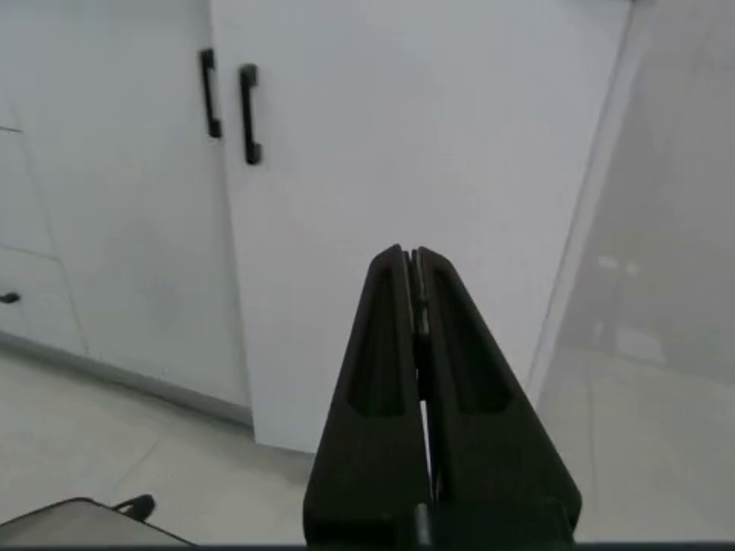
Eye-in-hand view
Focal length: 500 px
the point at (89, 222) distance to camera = 79.5 cm.
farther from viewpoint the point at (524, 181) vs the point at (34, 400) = The point at (34, 400).
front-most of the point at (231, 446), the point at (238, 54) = The point at (238, 54).
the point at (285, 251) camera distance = 67.5 cm.
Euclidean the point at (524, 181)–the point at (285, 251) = 32.1 cm.
